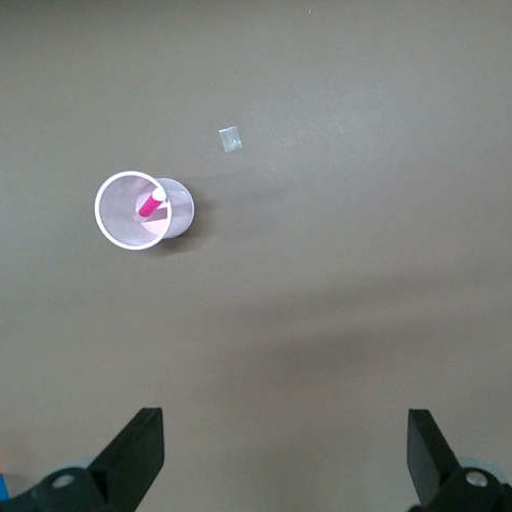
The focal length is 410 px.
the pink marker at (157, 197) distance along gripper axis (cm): 34
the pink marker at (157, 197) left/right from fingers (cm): 18 to the left
